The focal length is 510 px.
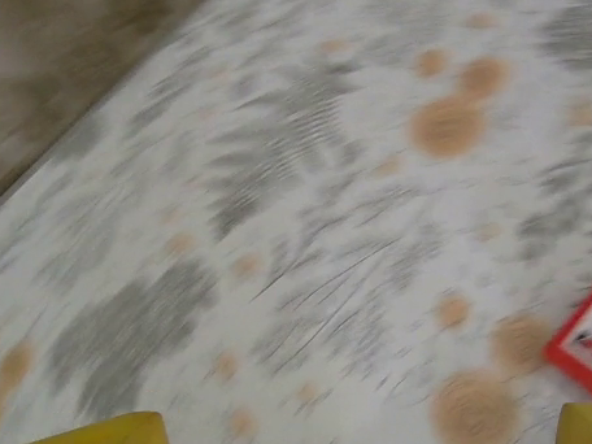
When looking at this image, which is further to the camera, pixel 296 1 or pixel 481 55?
pixel 296 1

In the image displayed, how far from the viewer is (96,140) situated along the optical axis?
444mm

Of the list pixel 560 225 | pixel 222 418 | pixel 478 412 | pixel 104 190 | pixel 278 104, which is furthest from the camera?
pixel 104 190

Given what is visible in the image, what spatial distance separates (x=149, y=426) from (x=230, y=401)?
0.209 meters

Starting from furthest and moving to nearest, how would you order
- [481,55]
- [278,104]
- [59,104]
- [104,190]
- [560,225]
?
[59,104], [104,190], [278,104], [481,55], [560,225]

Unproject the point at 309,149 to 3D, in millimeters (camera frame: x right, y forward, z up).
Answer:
(10, 348, 49)

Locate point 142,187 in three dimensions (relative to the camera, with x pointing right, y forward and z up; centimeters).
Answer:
(-11.5, 39.6, 2.5)

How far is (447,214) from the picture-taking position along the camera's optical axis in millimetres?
286

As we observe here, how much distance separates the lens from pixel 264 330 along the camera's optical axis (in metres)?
0.300

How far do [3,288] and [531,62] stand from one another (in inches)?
16.27

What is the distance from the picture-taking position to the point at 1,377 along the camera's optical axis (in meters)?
0.366

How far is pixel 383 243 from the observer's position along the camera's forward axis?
0.294 metres

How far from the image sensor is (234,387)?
29.1 cm

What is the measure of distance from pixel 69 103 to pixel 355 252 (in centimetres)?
33.2

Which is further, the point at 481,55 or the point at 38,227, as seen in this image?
the point at 38,227

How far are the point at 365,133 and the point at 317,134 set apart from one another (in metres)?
0.035

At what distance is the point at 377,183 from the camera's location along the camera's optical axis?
12.39 inches

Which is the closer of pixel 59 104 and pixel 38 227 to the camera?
pixel 38 227

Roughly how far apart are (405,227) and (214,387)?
145 mm

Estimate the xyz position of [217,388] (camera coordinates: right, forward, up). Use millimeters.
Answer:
(-45, 295, -97)

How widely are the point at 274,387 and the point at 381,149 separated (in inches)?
6.30

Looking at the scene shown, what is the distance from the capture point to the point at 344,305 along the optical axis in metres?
0.286

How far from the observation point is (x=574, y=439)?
0.260ft
